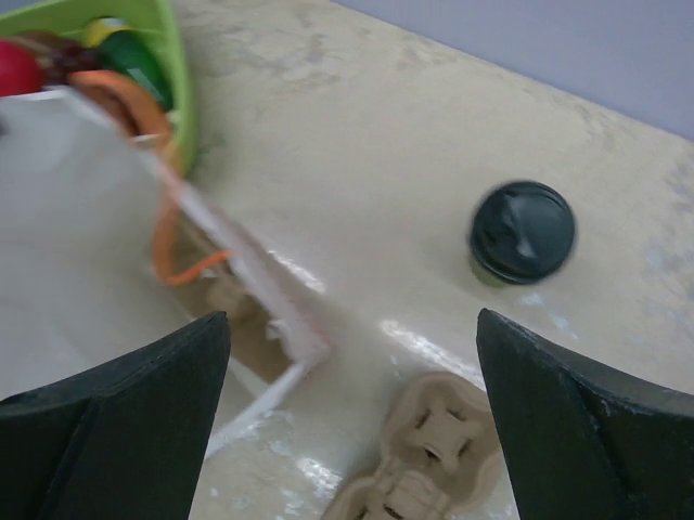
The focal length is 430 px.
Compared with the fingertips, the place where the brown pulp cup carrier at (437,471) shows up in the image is lower.
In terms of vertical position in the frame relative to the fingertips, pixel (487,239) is further up.
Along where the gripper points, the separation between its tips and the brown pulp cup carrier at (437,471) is 2.2 cm.
